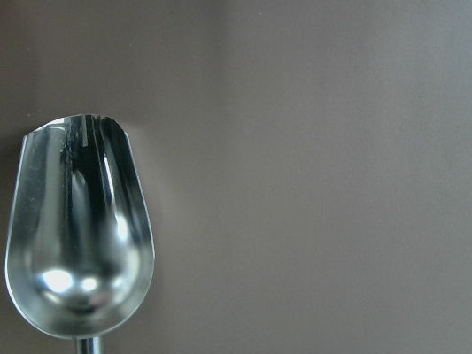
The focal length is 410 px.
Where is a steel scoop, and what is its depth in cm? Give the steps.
Location: (80, 229)
Endpoints: (8, 228), (152, 240)
Size in pixels = √((152 − 8)² + (240 − 228)²) = 144 px
Actual size ≈ 9.6 cm
Depth = focal length × actual size / size in pixels = 410 × 9.6 / 144 = 27.3 cm
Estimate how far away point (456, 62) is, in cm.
31.0
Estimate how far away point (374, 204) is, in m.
0.319
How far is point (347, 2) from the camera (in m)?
0.299
